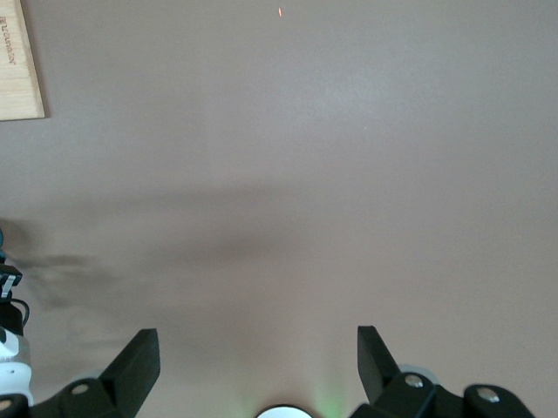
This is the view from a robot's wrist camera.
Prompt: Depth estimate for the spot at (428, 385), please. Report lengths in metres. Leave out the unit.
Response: 0.102

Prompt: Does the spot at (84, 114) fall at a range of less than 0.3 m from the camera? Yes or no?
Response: No.

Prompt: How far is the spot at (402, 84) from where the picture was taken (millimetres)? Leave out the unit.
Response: 553

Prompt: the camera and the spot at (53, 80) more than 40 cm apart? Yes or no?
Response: Yes.

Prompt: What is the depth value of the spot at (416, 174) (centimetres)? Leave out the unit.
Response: 58.5

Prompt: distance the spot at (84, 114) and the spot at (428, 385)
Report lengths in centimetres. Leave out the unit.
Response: 65.6

